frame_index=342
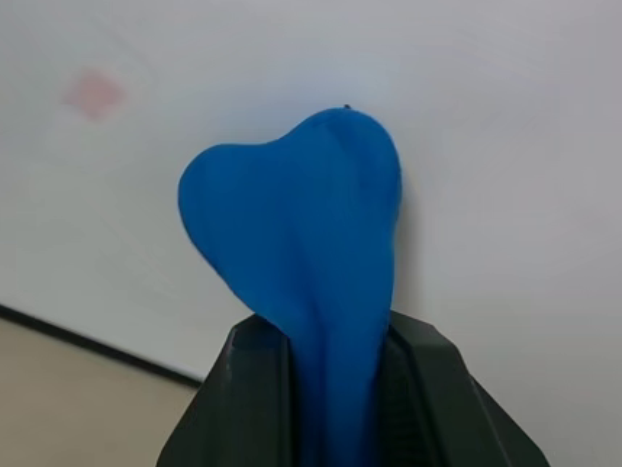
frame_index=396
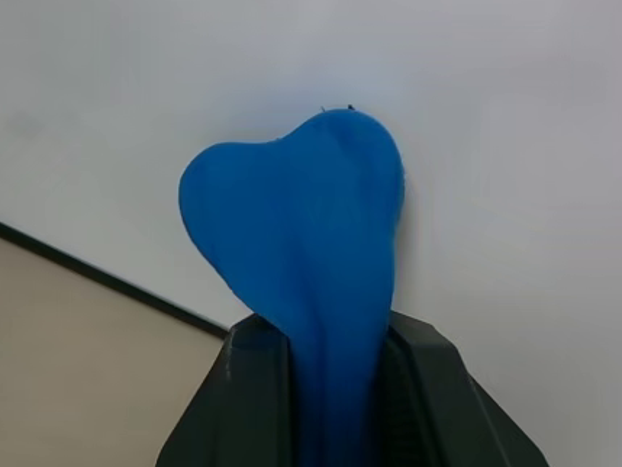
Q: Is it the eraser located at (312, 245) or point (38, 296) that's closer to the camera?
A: the eraser located at (312, 245)
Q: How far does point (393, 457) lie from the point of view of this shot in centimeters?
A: 7.4 centimetres
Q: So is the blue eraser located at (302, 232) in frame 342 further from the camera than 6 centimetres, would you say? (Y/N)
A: Y
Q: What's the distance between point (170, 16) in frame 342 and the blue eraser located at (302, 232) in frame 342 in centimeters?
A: 4.0 centimetres
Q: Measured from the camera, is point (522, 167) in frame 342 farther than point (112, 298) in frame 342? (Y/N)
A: N
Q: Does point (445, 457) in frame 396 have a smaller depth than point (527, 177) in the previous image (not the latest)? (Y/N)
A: Y
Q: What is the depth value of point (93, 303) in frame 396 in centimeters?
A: 12.7 centimetres
